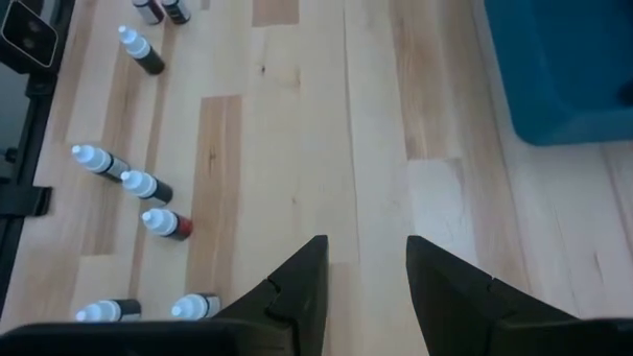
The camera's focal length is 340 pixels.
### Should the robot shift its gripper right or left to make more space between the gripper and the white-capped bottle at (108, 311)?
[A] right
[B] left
A

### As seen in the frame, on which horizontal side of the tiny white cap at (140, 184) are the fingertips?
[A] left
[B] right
B

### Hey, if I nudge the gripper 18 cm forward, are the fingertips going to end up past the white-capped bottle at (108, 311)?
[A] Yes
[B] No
A

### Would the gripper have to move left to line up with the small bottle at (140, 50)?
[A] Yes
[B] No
A

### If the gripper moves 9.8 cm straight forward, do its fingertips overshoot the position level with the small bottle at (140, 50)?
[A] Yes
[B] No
B

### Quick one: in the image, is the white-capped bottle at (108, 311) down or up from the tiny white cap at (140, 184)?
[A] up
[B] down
B

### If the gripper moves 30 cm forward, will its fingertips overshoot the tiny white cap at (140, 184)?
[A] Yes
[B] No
A

